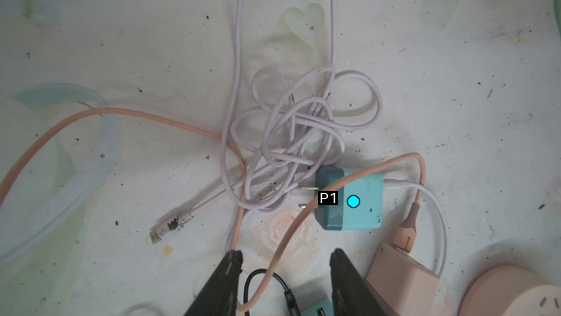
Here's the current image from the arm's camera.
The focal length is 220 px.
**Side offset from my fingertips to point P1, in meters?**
0.049 m to the right

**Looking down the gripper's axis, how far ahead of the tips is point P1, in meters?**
0.058 m

